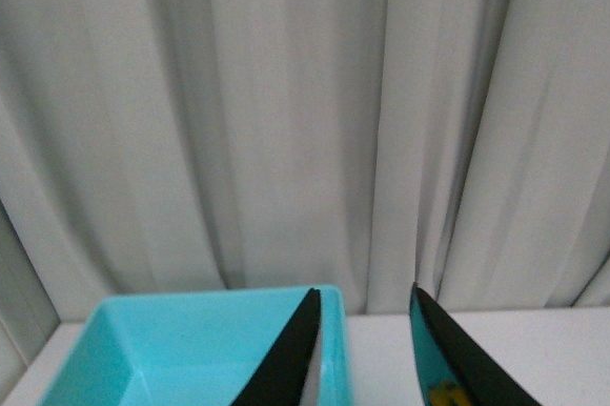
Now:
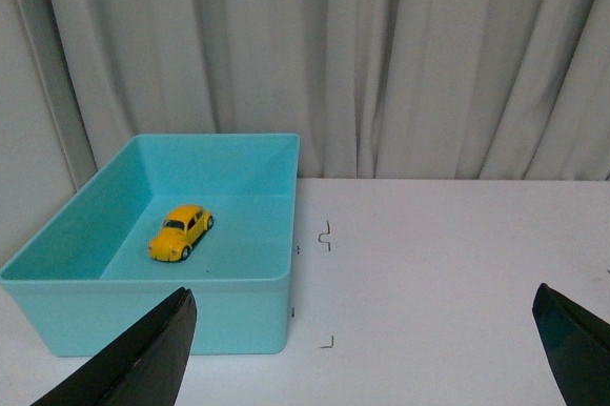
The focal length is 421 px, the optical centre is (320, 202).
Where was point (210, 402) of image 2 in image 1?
out of view
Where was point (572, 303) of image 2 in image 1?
on the gripper
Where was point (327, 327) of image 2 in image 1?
out of view
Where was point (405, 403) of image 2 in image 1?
out of view
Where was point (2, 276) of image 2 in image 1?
out of view
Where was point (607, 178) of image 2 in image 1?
out of view
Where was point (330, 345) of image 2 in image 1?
out of view
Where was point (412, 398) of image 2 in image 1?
out of view
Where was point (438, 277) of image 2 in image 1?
out of view
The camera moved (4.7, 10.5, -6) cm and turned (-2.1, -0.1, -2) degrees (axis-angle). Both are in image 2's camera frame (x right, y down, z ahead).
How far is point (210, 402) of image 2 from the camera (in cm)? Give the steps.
Match in image 1: out of view, so can't triangulate
Estimated depth ~ 35.1 cm
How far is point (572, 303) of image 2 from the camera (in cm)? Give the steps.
Match in image 1: it moves with the camera, so can't triangulate
Estimated depth ~ 9.1 cm
